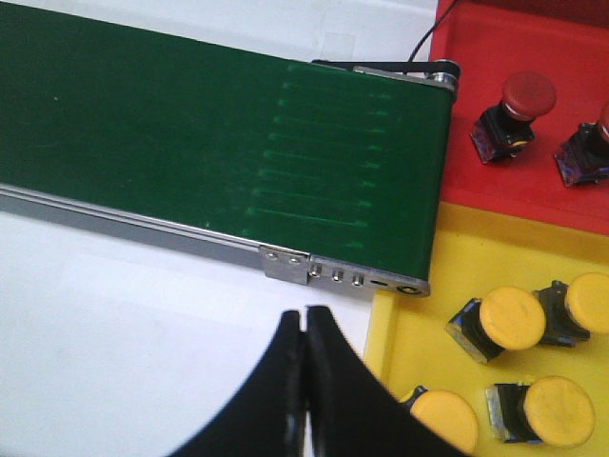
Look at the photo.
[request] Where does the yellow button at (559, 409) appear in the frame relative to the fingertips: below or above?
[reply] below
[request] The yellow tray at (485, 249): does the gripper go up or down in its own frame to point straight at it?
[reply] down
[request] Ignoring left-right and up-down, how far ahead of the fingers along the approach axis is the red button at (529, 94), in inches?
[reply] 9.9 in
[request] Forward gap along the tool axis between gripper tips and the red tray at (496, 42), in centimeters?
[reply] 38.6 cm
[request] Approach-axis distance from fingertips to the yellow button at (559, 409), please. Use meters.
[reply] 0.111 m
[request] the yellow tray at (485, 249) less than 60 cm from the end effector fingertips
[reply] yes
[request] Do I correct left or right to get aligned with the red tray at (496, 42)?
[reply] right
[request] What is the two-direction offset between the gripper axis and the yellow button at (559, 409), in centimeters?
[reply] right: 13.9 cm and down: 12.1 cm
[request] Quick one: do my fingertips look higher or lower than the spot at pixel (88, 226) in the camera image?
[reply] lower
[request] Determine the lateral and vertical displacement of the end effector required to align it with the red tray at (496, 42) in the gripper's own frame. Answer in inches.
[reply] right: 7.1 in and up: 2.7 in
